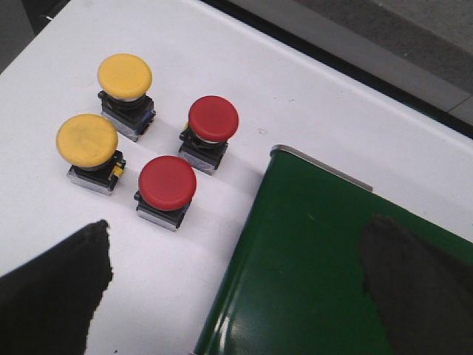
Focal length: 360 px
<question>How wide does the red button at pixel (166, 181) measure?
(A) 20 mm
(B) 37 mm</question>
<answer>B</answer>
